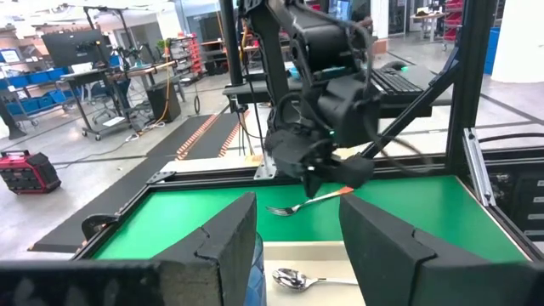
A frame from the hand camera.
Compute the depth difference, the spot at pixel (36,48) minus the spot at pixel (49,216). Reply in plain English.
1.82 m behind.
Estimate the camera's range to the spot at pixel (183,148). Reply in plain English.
Depth: 3.29 m.
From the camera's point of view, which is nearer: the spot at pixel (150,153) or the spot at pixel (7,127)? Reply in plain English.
The spot at pixel (150,153) is closer.
